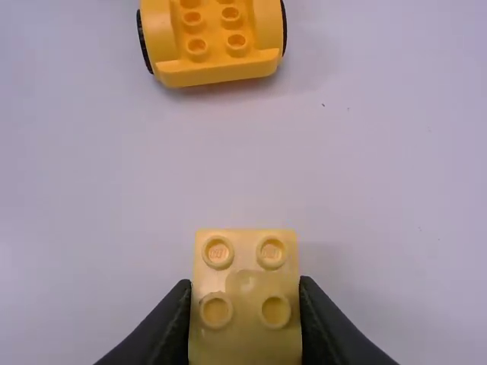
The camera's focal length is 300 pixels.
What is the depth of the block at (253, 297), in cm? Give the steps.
Real span ≈ 3.0 cm
Edges: (192, 297), (298, 297)
Apparent span = 298 - 192 = 106 px
Distance = focal length · real span / apparent span = 300 · 3.0 / 106 = 8.5 cm
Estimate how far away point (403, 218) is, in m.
0.116
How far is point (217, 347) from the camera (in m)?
0.081
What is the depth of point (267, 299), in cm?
8.4
